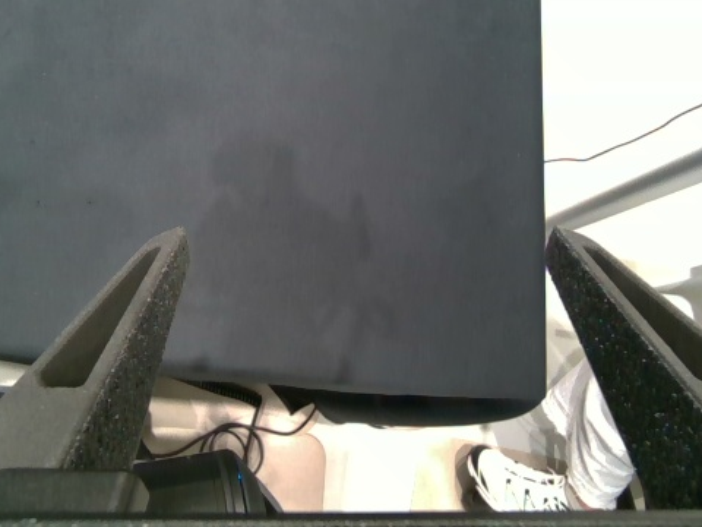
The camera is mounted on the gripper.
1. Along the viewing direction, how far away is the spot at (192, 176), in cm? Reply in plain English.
The camera is 34.8 centimetres from the spot at (192, 176).
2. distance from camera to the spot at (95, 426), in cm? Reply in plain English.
I'd say 7.1 centimetres.
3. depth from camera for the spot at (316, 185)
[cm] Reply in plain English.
It's about 37.4 centimetres away.
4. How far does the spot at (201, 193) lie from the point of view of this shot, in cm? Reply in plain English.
Somewhere near 34.7 centimetres.
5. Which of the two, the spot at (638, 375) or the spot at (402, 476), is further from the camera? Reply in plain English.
The spot at (402, 476) is the farther one.
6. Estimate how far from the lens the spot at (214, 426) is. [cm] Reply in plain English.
The depth is 97.2 centimetres.
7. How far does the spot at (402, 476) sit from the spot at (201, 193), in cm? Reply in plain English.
They're about 89.6 centimetres apart.
